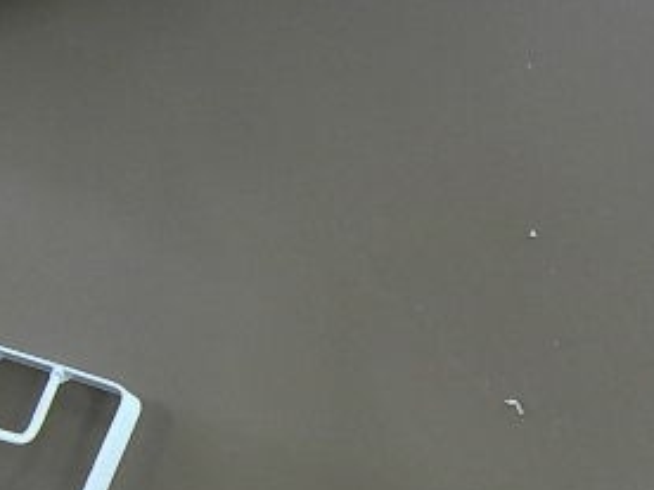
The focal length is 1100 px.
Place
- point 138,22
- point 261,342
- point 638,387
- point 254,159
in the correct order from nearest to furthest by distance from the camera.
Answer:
point 638,387 < point 261,342 < point 254,159 < point 138,22

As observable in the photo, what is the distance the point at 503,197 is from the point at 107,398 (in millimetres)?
156

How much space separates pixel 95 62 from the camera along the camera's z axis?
0.448m

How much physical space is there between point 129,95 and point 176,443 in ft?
0.451

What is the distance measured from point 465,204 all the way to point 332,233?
0.049 metres

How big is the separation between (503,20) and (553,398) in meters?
0.150

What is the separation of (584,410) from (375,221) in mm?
102

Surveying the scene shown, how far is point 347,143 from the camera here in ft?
1.365

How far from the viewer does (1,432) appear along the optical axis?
0.367 metres

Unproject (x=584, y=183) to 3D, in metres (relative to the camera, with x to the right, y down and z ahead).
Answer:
(0.092, -0.023, 0.393)

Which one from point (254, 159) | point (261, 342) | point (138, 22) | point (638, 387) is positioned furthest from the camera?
point (138, 22)

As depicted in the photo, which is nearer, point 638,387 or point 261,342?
point 638,387

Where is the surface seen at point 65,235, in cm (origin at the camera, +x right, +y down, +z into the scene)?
(-9.4, -0.2, 42.1)

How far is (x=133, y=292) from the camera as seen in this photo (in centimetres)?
40.7

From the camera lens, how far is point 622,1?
419 millimetres

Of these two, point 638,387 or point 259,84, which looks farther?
point 259,84

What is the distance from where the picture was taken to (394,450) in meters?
0.367

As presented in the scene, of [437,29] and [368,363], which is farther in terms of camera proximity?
[437,29]

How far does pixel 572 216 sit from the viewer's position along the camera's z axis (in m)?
0.389

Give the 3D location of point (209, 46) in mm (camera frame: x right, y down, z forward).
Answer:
(-43, -75, 442)

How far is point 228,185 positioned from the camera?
417mm

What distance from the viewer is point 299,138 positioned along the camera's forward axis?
0.420 m

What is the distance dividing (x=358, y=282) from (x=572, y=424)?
0.298ft
